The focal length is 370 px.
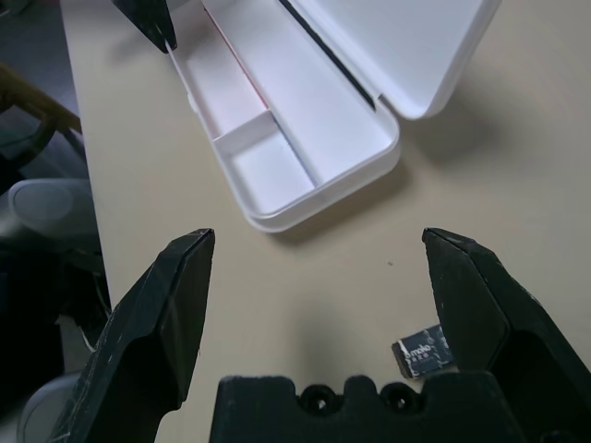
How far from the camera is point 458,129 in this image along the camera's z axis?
0.199 m

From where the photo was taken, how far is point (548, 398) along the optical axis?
0.069 meters

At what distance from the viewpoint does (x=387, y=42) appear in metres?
0.182

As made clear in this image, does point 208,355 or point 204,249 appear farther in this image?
point 208,355

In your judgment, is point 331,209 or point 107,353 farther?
point 331,209

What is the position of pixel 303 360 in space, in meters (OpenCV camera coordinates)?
(0.006, 0.062, 0.162)

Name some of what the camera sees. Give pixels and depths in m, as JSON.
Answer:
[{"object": "small dark block", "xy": [422, 353], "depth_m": 0.152}]

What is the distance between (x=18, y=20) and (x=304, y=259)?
242.4 centimetres

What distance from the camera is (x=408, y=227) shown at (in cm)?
18.0

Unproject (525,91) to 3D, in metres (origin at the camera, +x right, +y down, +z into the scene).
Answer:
(0.132, -0.072, 0.200)

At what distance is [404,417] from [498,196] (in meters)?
0.154

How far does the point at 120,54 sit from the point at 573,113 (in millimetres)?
307

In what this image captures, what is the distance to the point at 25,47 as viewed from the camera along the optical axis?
1.730 m

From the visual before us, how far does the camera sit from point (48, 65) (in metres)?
1.624

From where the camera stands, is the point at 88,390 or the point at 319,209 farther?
the point at 319,209

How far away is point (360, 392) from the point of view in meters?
0.060

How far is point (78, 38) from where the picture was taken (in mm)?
304

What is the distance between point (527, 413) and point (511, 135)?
160mm
